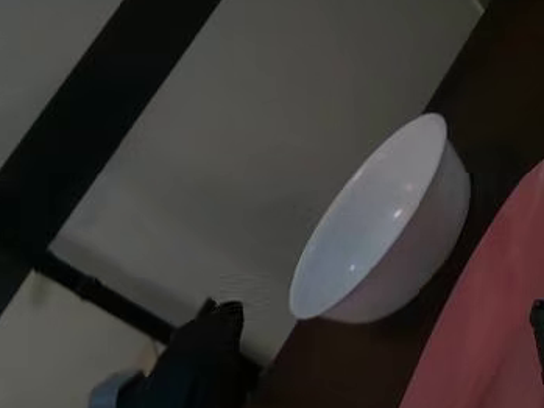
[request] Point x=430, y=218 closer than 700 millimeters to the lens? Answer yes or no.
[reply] Yes.
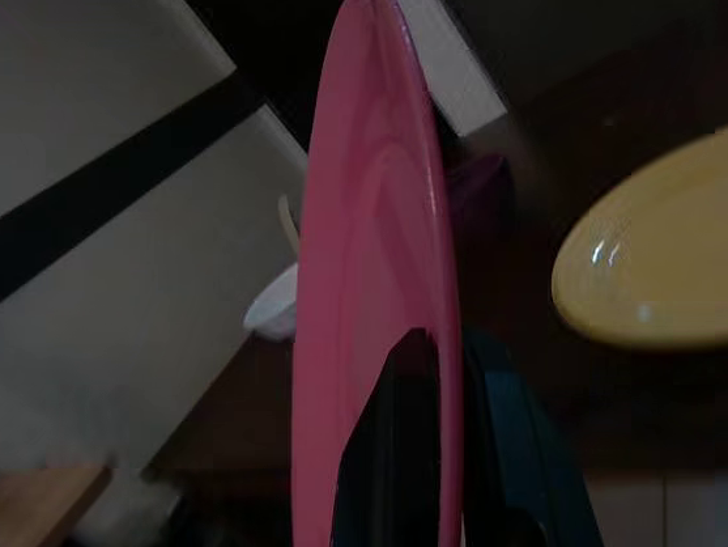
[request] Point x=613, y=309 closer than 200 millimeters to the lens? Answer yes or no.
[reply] No.
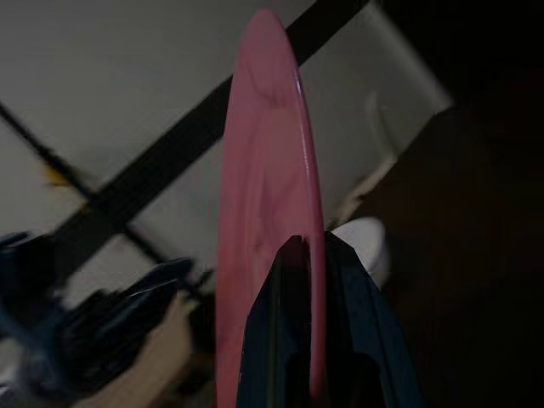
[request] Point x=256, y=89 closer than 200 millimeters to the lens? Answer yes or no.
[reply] Yes.
